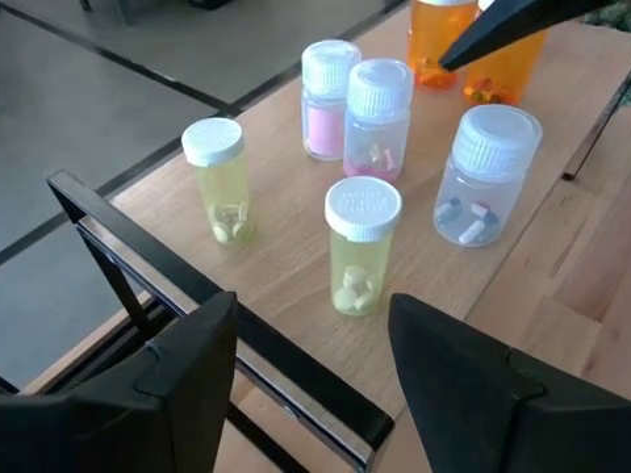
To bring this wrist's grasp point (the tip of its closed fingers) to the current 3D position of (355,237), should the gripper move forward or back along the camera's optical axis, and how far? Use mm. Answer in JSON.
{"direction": "forward", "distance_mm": 37}

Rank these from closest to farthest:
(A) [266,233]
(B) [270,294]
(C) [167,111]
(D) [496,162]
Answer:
(D) [496,162], (B) [270,294], (A) [266,233], (C) [167,111]

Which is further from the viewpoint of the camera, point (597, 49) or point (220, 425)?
point (597, 49)

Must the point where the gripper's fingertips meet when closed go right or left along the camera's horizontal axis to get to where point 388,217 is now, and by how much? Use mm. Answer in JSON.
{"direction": "right", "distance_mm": 23}

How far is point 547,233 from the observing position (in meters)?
0.41

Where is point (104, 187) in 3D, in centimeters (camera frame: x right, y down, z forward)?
(-91.5, -21.4, 177.8)

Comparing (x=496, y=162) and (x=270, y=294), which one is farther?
(x=270, y=294)

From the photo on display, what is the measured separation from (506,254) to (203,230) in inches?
6.10

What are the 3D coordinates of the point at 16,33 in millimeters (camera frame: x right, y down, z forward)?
(-2192, -1491, 2942)

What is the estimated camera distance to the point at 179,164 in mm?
266

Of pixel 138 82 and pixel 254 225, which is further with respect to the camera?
pixel 138 82

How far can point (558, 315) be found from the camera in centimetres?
35.4

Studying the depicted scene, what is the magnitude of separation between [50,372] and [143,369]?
0.32 m

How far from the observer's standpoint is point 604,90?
30.9 centimetres

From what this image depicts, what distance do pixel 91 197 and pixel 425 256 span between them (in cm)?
16.9

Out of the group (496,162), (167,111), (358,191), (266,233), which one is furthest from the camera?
(167,111)

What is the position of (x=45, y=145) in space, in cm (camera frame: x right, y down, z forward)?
(-133.7, -45.3, 200.1)

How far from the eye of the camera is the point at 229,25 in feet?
9.56

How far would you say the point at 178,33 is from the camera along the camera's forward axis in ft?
9.37

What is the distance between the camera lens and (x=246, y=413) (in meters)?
0.30

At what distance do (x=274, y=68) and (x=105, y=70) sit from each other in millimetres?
1044

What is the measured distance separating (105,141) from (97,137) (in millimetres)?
67

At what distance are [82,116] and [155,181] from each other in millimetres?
2308

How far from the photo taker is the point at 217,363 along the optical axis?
80 mm

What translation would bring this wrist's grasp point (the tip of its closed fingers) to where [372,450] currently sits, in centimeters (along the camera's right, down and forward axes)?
(1.5, 4.4, 1.8)

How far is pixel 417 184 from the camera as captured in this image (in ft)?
0.81

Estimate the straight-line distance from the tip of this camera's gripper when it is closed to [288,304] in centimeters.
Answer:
8.8
